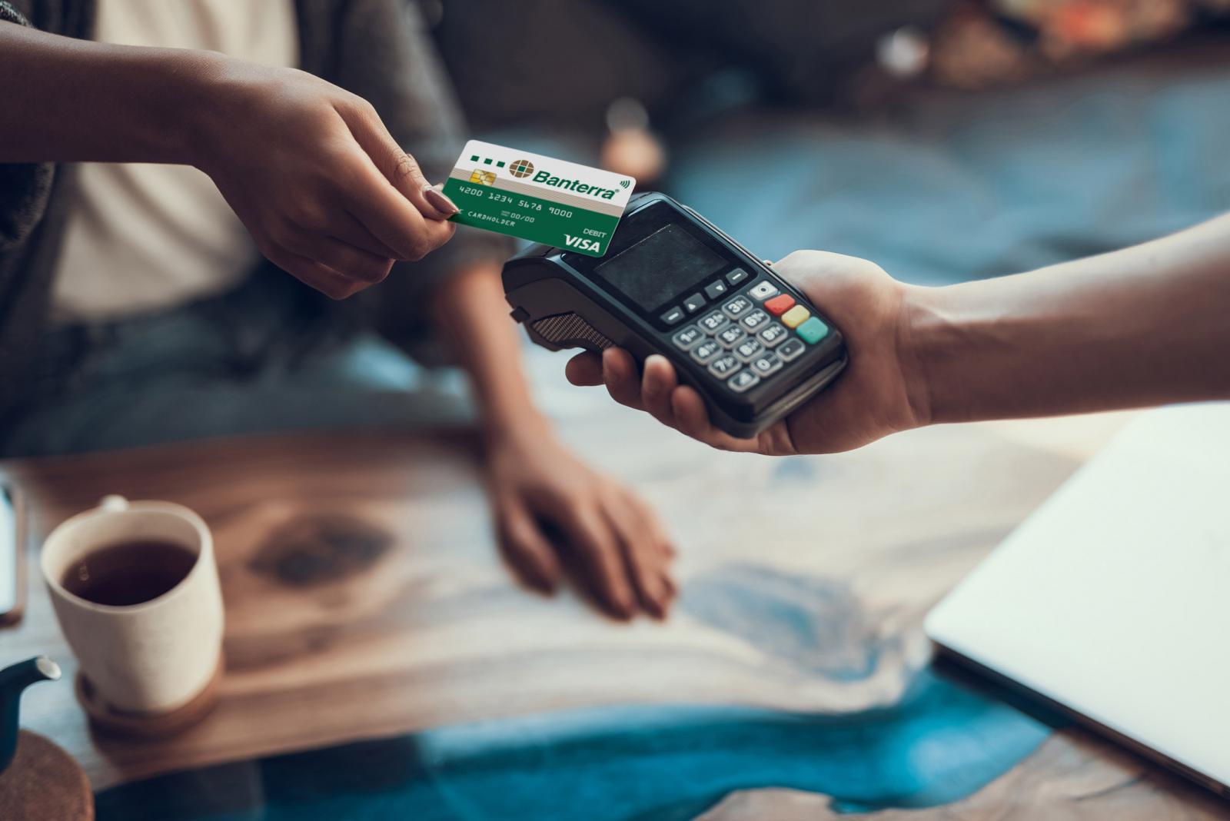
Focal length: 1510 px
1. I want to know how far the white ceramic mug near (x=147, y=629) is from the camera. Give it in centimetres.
Roughly 70.8 cm
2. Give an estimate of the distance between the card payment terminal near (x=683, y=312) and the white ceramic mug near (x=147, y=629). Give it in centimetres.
Roughly 29.6 cm
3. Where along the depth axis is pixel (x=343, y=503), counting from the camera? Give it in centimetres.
Roughly 89.9 cm
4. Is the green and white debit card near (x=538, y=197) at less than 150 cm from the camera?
Yes
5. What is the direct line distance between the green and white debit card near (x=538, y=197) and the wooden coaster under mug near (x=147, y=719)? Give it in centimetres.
Roughly 32.4 cm
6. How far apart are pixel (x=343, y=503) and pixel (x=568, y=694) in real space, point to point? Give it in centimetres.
Roughly 19.8 cm
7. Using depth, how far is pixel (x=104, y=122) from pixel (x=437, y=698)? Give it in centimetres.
Roughly 33.0 cm
